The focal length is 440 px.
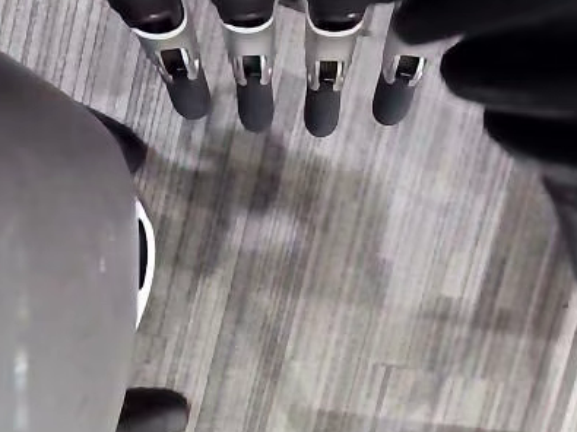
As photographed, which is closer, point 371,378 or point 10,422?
point 10,422

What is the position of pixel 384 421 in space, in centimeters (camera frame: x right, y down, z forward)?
(14.1, 29.9, 63.4)

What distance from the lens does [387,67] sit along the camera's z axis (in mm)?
144

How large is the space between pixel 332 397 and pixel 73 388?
53.8 cm

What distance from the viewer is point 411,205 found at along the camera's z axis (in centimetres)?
61.5

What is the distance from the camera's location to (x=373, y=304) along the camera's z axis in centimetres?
61.5

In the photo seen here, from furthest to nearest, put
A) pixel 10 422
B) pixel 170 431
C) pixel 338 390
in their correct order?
pixel 338 390
pixel 170 431
pixel 10 422

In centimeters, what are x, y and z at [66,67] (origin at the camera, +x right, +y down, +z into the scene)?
(-25.0, -16.7, 52.1)

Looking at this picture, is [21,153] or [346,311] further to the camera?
[346,311]

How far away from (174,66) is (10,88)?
45 mm

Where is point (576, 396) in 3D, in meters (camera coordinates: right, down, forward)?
(0.467, 0.293, 0.697)

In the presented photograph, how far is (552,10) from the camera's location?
56mm

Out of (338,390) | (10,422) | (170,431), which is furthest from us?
(338,390)

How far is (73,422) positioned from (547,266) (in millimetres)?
702

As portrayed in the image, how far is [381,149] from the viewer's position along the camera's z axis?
1.974 feet

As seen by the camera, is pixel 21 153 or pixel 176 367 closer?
pixel 21 153

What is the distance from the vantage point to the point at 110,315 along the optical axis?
15.0 cm

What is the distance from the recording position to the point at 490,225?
640mm

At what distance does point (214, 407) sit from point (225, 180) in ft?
0.985

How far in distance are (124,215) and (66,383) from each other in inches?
2.41

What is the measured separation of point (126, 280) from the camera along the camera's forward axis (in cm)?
16.3

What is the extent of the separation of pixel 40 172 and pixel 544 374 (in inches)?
30.46

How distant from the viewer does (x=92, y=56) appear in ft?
1.723
